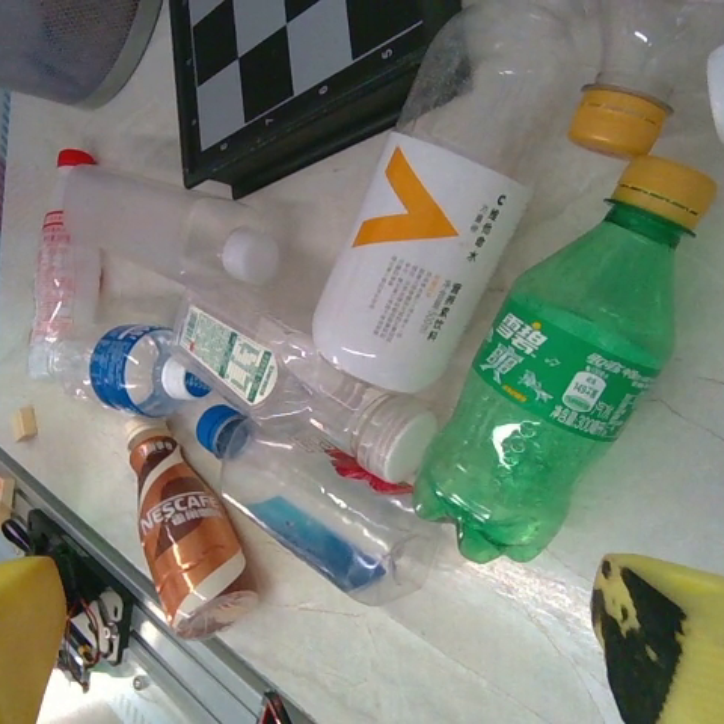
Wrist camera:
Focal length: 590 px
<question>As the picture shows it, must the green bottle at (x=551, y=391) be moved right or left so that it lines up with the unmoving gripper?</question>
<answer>left</answer>
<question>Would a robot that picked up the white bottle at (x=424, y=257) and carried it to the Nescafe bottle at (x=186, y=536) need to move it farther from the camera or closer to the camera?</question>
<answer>farther</answer>
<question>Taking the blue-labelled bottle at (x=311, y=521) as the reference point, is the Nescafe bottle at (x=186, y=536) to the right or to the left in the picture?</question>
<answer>left</answer>
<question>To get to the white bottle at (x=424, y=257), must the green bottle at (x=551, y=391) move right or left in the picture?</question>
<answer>left</answer>
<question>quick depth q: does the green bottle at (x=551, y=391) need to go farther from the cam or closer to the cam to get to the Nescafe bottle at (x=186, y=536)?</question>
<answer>farther</answer>
